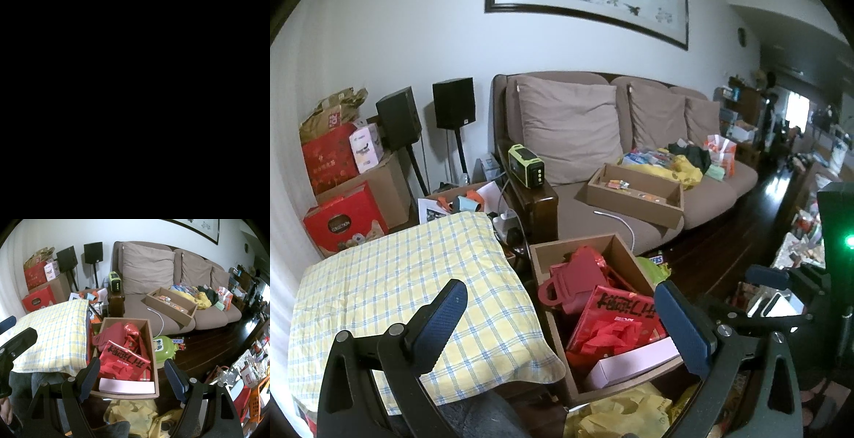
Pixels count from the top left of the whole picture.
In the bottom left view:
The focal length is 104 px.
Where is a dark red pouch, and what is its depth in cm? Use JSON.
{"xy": [115, 335], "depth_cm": 36.4}
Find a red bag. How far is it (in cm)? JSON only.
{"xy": [123, 357], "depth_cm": 31.8}
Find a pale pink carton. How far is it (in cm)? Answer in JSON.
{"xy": [126, 386], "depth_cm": 28.1}
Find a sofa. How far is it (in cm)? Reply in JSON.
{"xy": [152, 271], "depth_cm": 82.8}
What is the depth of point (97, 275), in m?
1.069
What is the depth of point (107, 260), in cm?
97.5
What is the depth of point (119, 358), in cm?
31.9
